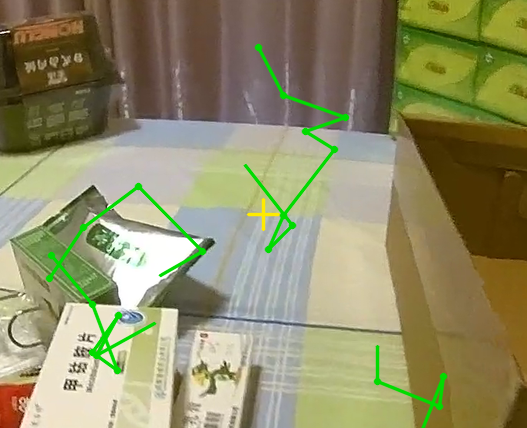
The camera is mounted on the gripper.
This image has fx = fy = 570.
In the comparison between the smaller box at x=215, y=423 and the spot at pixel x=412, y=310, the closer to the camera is the smaller box at x=215, y=423.
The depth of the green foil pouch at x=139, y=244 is 43.2 centimetres.
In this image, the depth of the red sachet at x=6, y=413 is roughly 29.9 centimetres.
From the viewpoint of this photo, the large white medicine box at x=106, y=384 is 27.7 centimetres away.
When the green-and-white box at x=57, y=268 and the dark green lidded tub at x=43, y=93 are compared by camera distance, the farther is the dark green lidded tub.
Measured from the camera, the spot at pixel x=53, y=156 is 73.2 centimetres away.
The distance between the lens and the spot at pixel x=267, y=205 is 61.1 centimetres.
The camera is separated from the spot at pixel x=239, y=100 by 173.6 centimetres.
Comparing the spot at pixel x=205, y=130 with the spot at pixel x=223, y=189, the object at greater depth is the spot at pixel x=205, y=130.
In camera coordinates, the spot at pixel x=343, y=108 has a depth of 169.4 centimetres.
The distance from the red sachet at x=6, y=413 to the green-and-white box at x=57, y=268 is 11.7 centimetres.
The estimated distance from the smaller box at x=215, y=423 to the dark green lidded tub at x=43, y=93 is 55.4 centimetres.
